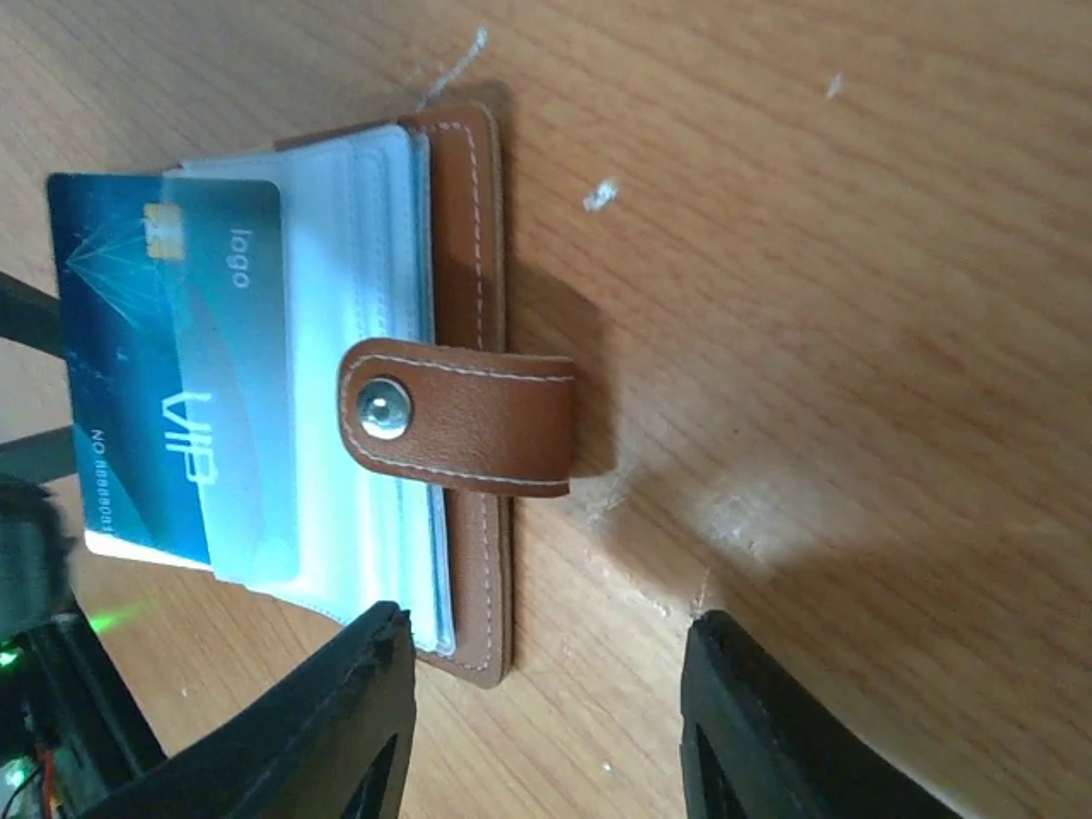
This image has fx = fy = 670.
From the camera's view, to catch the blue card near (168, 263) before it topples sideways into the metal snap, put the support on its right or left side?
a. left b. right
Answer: b. right
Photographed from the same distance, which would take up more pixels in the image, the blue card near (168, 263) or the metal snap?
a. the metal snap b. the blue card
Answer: b. the blue card
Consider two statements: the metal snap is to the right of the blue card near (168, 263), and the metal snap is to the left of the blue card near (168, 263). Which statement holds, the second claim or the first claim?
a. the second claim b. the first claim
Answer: b. the first claim
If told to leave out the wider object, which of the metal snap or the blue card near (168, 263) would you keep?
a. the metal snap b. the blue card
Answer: a. the metal snap
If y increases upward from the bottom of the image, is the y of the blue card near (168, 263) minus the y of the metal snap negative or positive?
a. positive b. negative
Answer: a. positive
